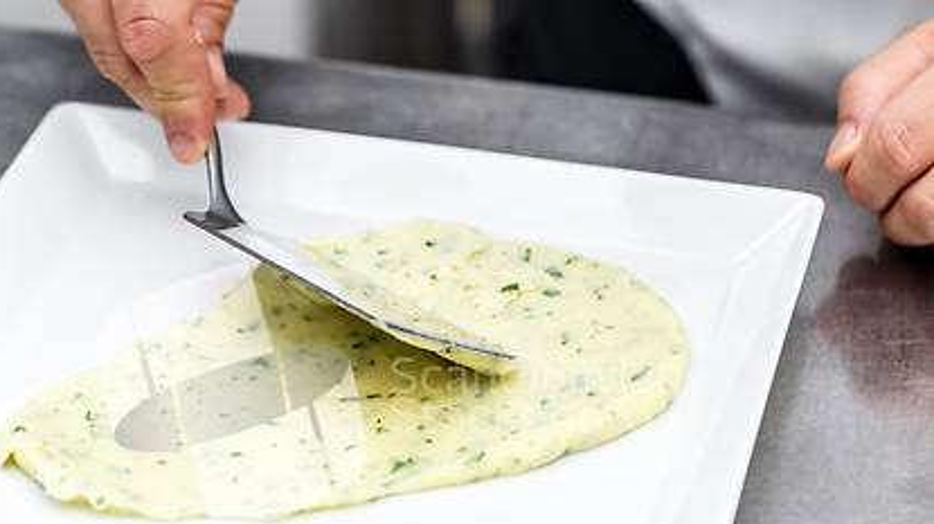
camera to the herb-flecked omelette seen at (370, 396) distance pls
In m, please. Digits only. 0.490
